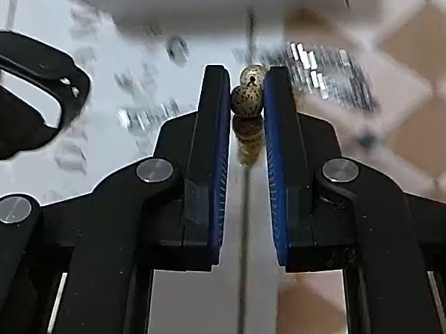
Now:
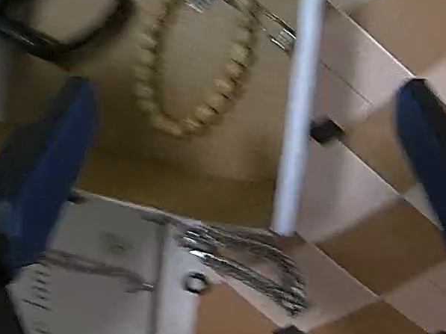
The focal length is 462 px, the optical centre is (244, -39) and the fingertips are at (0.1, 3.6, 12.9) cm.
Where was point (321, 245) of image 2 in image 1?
[375, 46]
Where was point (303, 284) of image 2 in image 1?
[368, 86]
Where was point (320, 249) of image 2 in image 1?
[375, 49]
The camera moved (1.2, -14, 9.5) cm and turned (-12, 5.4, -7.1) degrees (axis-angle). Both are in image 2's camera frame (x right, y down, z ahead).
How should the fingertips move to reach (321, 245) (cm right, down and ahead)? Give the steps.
Match in image 1: (375, 46)
Lens distortion: too large to triangulate
Depth by eye ≈ 19.8 cm
Right of the camera ≈ 3.9 cm
Down from the camera ≈ 14.3 cm
Offset = (right, down, depth) − fingertips = (3.9, 14.3, 19.8) − (0.1, 3.6, 12.9) = (3.8, 10.7, 6.9) cm
Between the fingers? no
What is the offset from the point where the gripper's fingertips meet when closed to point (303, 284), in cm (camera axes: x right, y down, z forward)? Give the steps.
Match in image 1: (368, 86)
Lens distortion: too large to triangulate
Depth by eye ≈ 19.4 cm
Right of the camera ≈ 3.0 cm
Down from the camera ≈ 16.7 cm
Offset = (right, down, depth) − fingertips = (3.0, 16.7, 19.4) − (0.1, 3.6, 12.9) = (2.9, 13.1, 6.5) cm
Between the fingers? no
